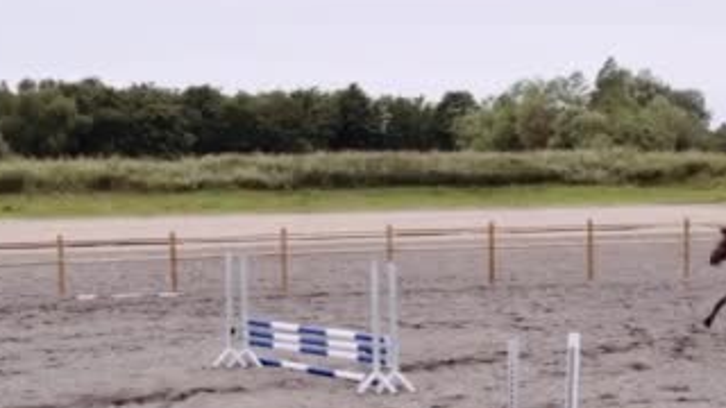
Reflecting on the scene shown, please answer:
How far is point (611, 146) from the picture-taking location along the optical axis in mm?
79773

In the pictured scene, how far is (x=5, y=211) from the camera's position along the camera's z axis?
4729cm

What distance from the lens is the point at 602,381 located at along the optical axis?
515 inches

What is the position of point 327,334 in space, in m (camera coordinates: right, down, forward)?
(-0.33, 1.24, 12.21)

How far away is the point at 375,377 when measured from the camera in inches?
494

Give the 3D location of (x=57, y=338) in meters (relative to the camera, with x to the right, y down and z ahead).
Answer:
(-4.00, 1.77, 16.85)

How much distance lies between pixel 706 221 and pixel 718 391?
1201 inches

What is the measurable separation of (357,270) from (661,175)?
40.1m

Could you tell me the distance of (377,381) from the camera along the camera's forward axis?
498 inches

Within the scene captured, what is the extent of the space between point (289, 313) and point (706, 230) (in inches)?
815

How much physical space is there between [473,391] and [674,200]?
45.8 m

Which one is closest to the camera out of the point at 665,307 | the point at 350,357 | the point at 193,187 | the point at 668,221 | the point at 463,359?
the point at 350,357

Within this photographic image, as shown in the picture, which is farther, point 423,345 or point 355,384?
point 423,345

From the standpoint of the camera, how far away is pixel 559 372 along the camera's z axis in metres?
13.5

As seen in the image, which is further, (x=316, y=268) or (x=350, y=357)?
(x=316, y=268)

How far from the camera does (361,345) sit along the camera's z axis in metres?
12.1

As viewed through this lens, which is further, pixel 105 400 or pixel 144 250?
pixel 144 250

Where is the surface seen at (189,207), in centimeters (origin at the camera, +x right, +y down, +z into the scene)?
(-673, 14, 5001)

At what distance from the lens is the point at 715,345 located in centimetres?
1542

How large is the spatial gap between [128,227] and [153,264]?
12.8 metres

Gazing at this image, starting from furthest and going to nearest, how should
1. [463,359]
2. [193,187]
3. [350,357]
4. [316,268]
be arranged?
1. [193,187]
2. [316,268]
3. [463,359]
4. [350,357]

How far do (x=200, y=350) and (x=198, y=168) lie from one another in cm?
4218

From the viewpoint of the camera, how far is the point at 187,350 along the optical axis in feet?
51.4
